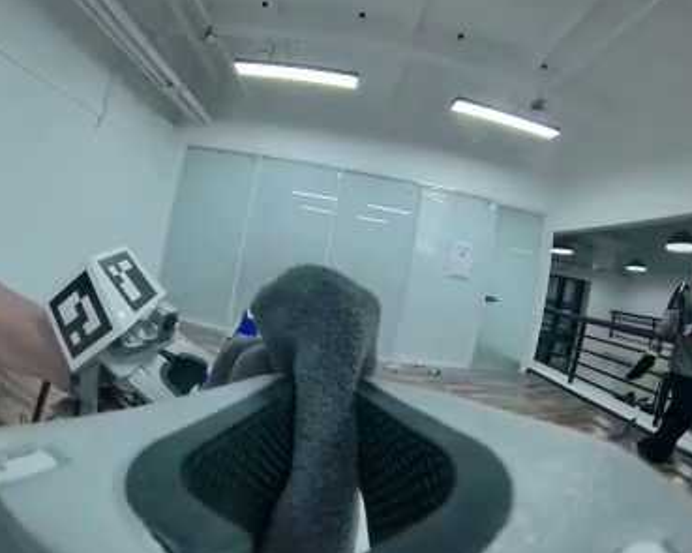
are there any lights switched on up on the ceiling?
yes, there are long bright lights on up there.
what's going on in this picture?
it's a wide, tilted view of a white-walled room with frosted glass panels, with a grey fuzzy cloth close to the camera, a device with black and white square markers on the left, and a person partly in view by a railing on the right.
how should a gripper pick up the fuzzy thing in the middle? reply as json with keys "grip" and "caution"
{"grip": "pinch a fold of the fabric and close firmly", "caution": "it's soft and floppy, so lift slowly and keep it from snagging"}
Distance of the point at column 145, row 122 from camera < 4.1 metres? Reply YES or NO.
YES
Would the point at column 152, row 105 be farther from the viewpoint than the point at column 372, row 90? Reply YES or NO.
NO
